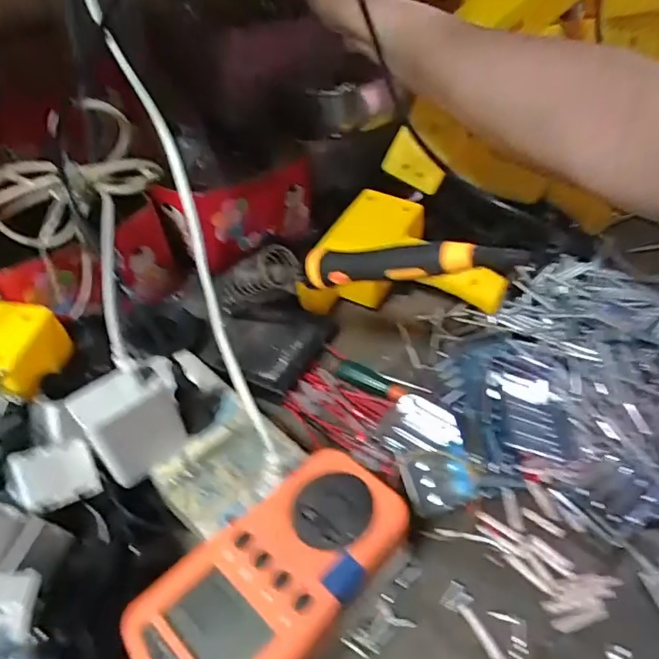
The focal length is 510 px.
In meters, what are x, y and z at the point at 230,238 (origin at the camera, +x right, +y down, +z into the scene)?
(-0.089, -0.083, 0.480)

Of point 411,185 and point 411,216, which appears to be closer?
point 411,216

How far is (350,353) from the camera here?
0.42 m

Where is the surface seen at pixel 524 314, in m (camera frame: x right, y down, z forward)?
(0.164, -0.013, 0.417)

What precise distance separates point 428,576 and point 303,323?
0.734ft

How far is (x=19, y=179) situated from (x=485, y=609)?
14.57 inches

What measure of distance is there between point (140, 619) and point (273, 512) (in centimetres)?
7.0

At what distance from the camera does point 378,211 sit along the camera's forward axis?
1.514 ft

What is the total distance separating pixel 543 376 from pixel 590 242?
19.8 cm

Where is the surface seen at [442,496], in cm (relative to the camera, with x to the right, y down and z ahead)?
(7.1, 10.4, 31.0)

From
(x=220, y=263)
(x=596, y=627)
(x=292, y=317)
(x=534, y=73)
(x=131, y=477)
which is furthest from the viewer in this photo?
(x=220, y=263)

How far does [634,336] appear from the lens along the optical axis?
0.41m

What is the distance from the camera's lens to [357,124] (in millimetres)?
505

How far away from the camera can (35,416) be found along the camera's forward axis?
1.047ft

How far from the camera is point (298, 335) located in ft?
1.39

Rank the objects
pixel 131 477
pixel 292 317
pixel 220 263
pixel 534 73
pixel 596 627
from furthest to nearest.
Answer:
pixel 220 263
pixel 292 317
pixel 534 73
pixel 131 477
pixel 596 627

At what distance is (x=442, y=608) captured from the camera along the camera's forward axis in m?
0.27

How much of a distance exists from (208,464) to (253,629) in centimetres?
11.7

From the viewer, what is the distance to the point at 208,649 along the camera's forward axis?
0.21 metres

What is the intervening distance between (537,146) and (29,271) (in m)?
0.37

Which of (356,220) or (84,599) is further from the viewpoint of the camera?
(356,220)

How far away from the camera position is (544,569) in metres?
0.28

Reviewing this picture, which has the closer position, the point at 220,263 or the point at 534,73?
the point at 534,73
